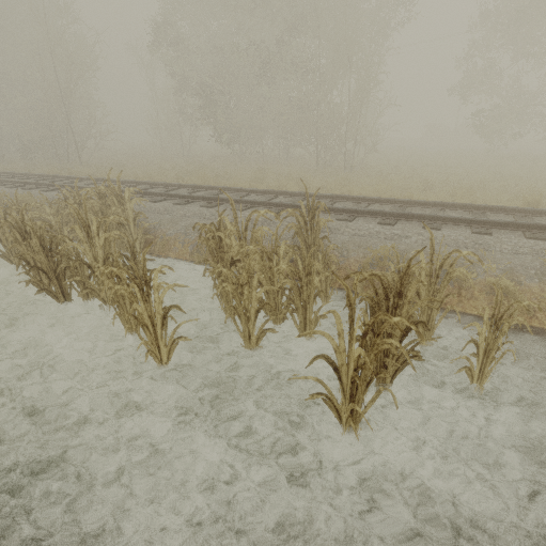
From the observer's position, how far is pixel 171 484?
10.4 ft

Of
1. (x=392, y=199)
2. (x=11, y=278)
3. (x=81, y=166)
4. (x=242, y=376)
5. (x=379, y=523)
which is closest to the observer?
(x=379, y=523)

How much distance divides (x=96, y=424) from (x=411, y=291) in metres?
3.78

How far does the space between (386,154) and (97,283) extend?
27.3 m

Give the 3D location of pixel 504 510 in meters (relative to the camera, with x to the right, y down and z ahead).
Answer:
(2.00, 2.04, 2.66)

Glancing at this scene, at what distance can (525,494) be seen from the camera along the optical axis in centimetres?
276

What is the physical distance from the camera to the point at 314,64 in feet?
64.8

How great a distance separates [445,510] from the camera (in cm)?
270

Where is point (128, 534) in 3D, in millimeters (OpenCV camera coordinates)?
(-1177, 2156, 2776)

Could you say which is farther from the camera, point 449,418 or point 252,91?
point 252,91

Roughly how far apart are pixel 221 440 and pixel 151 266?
5556 mm

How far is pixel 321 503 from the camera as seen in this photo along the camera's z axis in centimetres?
286

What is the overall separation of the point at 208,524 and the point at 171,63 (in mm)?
25094

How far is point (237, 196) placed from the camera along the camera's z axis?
11107 mm

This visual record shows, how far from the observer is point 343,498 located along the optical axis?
2.89 meters

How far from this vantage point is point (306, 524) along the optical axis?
2716mm

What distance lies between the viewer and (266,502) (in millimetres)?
2910

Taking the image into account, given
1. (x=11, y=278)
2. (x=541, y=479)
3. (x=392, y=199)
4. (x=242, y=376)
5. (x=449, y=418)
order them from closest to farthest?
(x=541, y=479) < (x=449, y=418) < (x=242, y=376) < (x=11, y=278) < (x=392, y=199)

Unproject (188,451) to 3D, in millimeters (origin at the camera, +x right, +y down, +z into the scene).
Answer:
(-860, 1848, 3496)

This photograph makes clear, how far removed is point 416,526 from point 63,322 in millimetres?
6099

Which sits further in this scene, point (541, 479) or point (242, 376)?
point (242, 376)

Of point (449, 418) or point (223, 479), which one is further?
point (449, 418)
